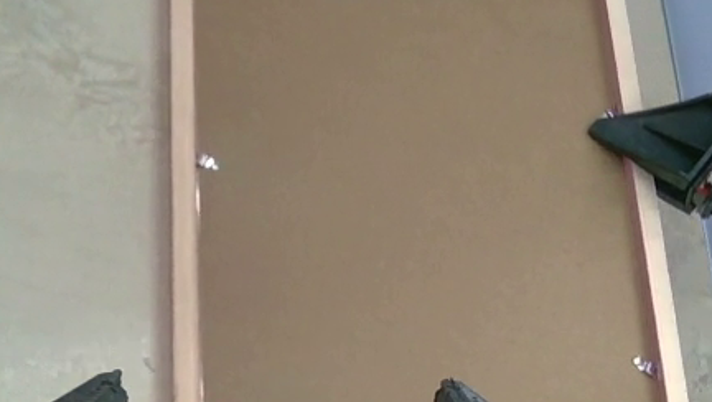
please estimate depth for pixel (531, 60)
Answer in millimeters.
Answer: 540
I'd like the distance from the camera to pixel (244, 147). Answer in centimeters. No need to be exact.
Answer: 48
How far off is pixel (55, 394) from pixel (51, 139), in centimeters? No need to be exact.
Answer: 16
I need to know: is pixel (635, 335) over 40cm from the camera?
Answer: yes
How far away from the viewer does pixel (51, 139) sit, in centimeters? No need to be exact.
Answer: 44
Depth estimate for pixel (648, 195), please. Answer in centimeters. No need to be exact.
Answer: 53
